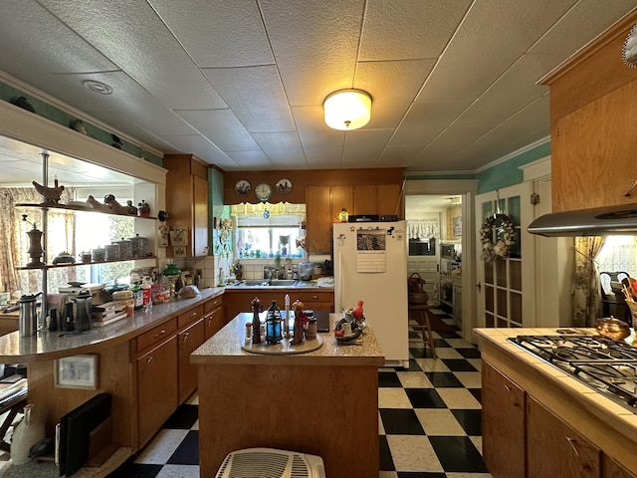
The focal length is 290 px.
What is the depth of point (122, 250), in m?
2.592
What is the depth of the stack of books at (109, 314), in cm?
199.5
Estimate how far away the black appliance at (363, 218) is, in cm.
337.9
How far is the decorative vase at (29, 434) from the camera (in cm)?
174.2
